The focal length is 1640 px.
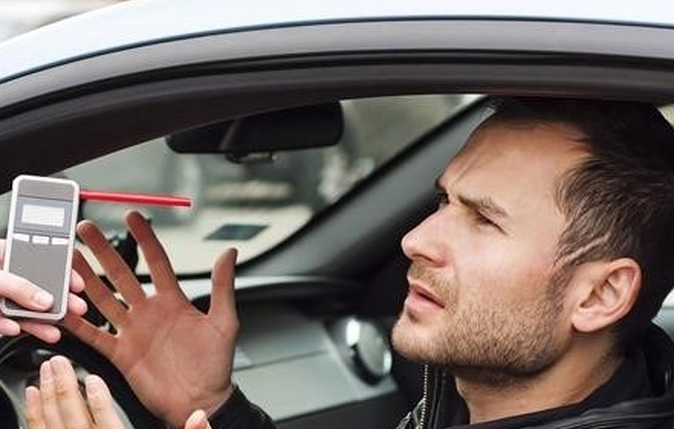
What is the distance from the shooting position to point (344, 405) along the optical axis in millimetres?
3073

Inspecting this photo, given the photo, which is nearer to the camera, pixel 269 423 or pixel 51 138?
pixel 51 138

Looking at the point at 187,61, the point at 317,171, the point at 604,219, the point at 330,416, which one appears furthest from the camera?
the point at 317,171

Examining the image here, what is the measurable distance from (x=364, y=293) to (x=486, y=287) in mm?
1419

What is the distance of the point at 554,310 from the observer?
2022mm

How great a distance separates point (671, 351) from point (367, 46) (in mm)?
758

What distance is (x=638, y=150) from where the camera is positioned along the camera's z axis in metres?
2.06

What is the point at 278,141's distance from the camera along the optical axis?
8.17 feet

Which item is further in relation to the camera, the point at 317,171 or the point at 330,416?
the point at 317,171

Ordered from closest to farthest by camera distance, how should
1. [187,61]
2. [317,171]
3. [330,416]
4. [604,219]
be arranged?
[187,61]
[604,219]
[330,416]
[317,171]

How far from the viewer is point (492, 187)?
2.04m

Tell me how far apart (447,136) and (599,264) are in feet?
4.45

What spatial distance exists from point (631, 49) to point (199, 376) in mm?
1049

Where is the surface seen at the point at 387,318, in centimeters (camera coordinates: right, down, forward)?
(10, 21, 339)

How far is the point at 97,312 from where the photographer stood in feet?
8.17

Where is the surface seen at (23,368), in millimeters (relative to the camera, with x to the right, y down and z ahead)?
(-461, 227, 2393)

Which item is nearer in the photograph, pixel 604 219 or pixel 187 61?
pixel 187 61

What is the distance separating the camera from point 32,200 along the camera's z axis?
1807 mm

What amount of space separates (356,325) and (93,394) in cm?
151

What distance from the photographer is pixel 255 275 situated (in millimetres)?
3375

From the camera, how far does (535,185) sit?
79.9 inches

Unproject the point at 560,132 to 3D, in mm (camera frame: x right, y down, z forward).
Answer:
(276, -102, 2043)

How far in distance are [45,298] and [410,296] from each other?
0.51 metres
